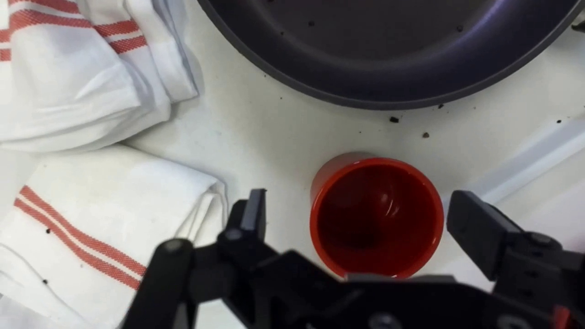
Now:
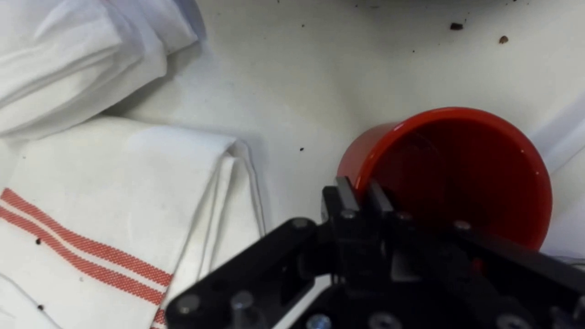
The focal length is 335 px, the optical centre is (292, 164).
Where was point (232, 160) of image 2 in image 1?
[211, 196]
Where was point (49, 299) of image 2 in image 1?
[52, 276]
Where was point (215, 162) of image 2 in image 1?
[197, 198]
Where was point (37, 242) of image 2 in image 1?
[47, 231]
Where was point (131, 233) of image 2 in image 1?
[125, 237]
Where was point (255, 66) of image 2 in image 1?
[239, 122]
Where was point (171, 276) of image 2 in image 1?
hidden
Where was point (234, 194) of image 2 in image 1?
[209, 219]
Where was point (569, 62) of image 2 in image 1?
[468, 160]
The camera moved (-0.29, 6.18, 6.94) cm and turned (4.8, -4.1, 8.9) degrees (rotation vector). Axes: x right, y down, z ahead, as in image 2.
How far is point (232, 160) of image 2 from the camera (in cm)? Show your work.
Same point in image 1: (211, 196)
Lens distortion: small
With the camera's turn undone = (211, 196) rotated by (-4.8, 4.1, -8.9) degrees = (243, 234)
Disparity in y = 234 - 160 = 74 px
Pixels from centre = 234 - 164 = 70 px
Depth = (focal length * move down - pixels from centre * move ahead) / disparity = (335 * 6.18 - 70 * 6.94) / 74 = (2070.3 - 485.8) / 74 = 1584.5 / 74 = 21.4 cm
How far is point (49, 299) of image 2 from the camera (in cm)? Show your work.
Same point in image 1: (52, 276)
Lens distortion: small
With the camera's turn undone = (52, 276) rotated by (-4.8, 4.1, -8.9) degrees = (100, 336)
Disparity in x = 100 - 49 = 51 px
Pixels from centre = 100 - 292 = -192 px
Depth = (focal length * move right - pixels from centre * move ahead) / disparity = (335 * (-0.29) - (-192) * 6.94) / 51 = (-97.15 - (-1332.48)) / 51 = 1235.33 / 51 = 24.2 cm
